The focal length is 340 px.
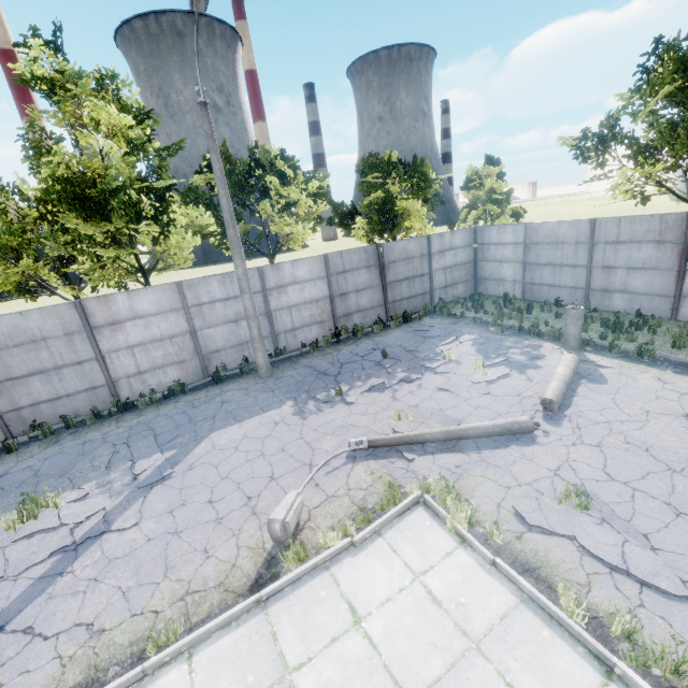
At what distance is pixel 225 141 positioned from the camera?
17.5 metres

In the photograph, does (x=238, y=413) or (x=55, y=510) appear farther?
(x=238, y=413)

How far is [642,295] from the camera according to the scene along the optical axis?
1301cm

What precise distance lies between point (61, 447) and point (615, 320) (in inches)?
720

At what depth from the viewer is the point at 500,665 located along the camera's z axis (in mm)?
3896

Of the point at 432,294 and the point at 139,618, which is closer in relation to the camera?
the point at 139,618

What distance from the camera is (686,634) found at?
394 cm

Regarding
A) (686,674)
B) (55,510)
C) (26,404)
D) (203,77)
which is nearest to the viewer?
(686,674)

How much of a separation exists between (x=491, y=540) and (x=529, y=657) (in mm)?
1525

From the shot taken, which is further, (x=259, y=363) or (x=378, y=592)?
(x=259, y=363)

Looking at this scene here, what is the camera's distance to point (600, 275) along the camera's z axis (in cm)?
1400

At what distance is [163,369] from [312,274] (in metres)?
6.68

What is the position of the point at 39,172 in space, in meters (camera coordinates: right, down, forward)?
(-10.15, -5.71, 11.46)

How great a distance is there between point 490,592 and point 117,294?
1231cm

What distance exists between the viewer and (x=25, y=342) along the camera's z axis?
33.1 feet

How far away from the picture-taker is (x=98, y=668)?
14.5 ft

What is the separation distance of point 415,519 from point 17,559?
23.5 ft

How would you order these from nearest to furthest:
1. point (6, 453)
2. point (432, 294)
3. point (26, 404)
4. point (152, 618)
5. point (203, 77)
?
point (152, 618)
point (6, 453)
point (26, 404)
point (432, 294)
point (203, 77)

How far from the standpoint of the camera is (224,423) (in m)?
9.82

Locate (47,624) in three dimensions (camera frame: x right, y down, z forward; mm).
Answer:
(-4332, 4096, 5031)

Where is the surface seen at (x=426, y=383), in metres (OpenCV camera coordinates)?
(2.50, 1.19, 10.46)

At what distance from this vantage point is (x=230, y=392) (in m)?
11.7

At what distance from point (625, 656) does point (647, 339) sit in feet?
35.3
